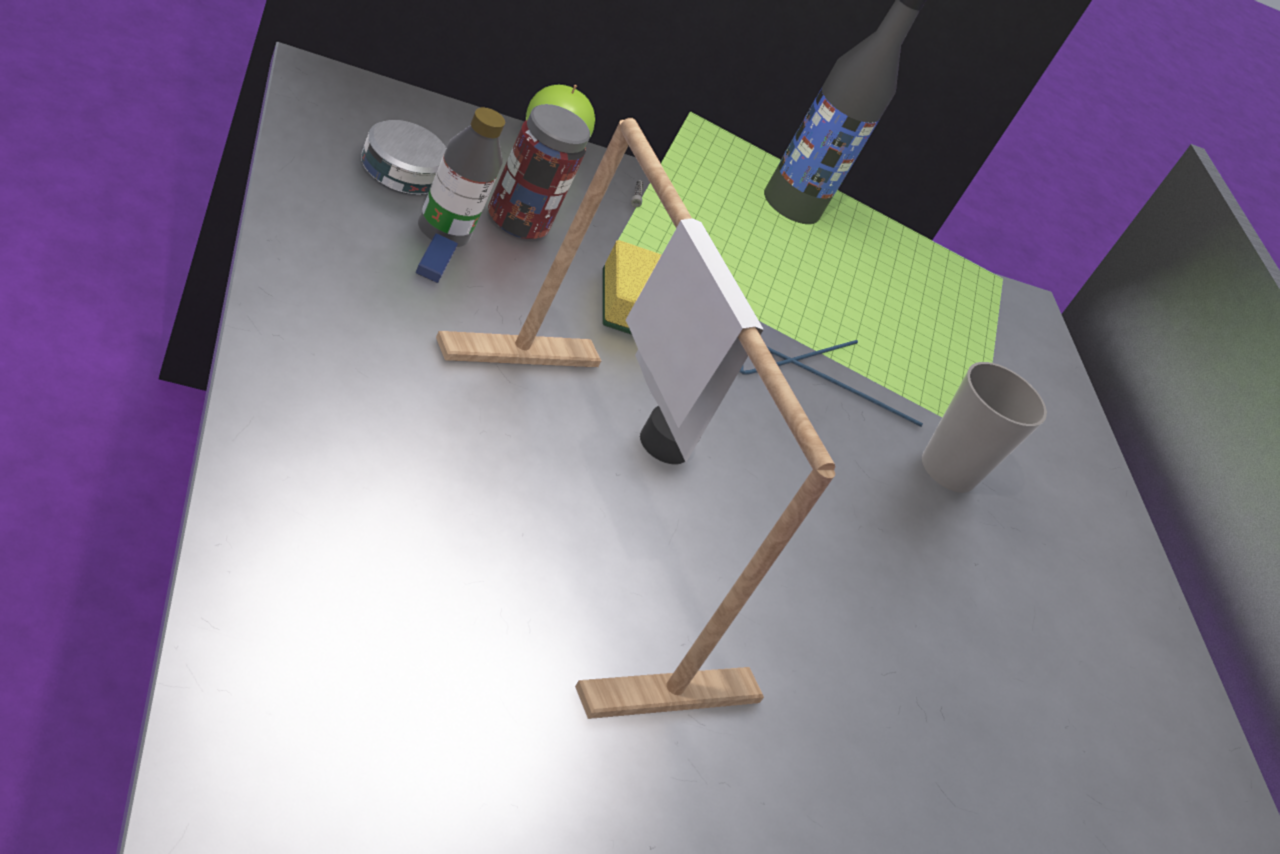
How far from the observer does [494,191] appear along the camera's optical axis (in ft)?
5.151

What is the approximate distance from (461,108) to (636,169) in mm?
211

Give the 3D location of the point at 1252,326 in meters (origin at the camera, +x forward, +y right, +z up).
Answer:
(1.667, 0.664, 0.109)

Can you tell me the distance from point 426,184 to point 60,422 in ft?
3.250

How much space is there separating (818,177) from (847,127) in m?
0.072

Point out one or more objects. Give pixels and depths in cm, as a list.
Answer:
- block [436, 258]: 147.1 cm

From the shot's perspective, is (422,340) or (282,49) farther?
(282,49)

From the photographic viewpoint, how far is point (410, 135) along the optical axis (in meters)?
1.563

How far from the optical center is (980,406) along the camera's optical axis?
1495mm

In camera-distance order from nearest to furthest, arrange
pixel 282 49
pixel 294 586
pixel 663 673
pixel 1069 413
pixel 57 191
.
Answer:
pixel 294 586 → pixel 663 673 → pixel 282 49 → pixel 1069 413 → pixel 57 191

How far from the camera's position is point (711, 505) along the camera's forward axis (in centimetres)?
139.6

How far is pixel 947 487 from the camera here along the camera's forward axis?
1.565 meters

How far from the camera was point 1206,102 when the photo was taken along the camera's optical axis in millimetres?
5386

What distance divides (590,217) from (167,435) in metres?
1.222

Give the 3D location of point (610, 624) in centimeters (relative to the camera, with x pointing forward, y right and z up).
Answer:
(123.9, -2.4, -15.9)

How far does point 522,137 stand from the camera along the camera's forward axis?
1515 millimetres

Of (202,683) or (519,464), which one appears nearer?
(202,683)

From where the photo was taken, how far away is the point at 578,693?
116.9 centimetres
